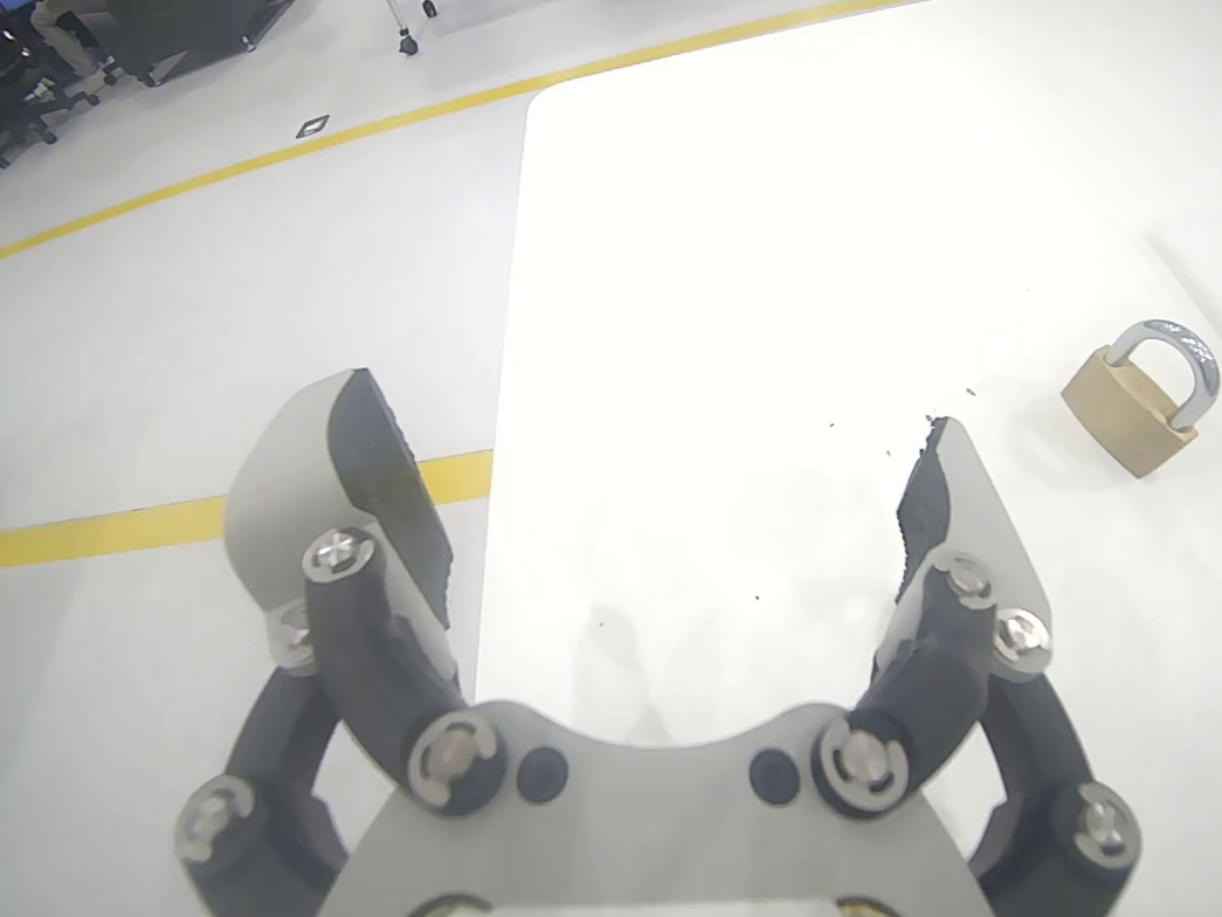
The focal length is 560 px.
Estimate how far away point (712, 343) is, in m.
0.285
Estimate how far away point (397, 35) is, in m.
2.504
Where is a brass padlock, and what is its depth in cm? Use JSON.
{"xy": [1126, 412], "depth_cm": 21.9}
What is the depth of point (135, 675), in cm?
96.1
